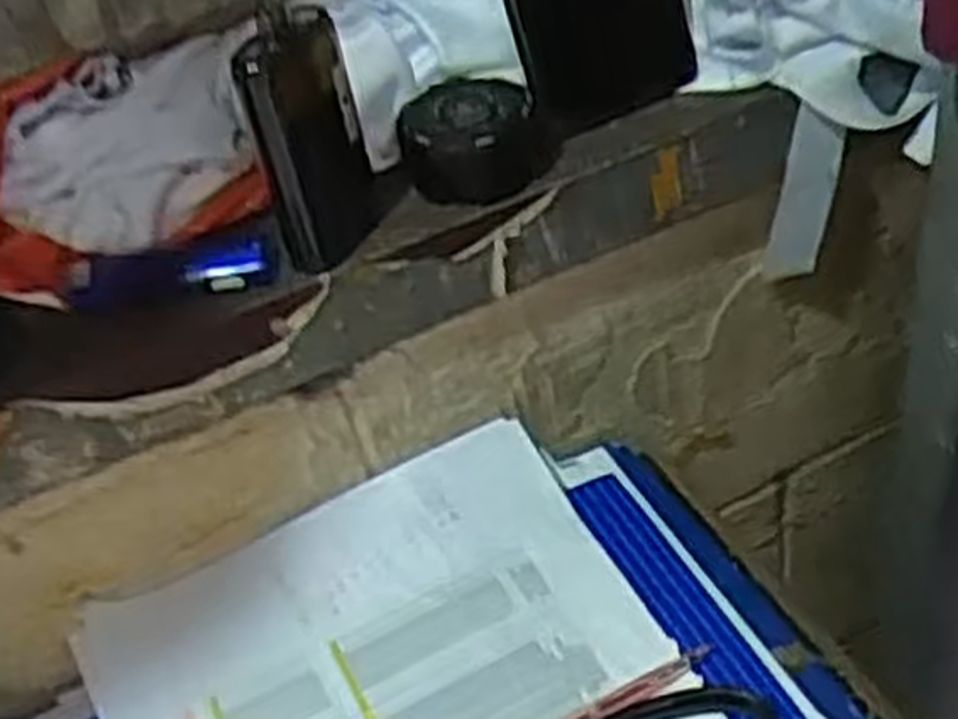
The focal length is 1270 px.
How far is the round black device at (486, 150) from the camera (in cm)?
53.4
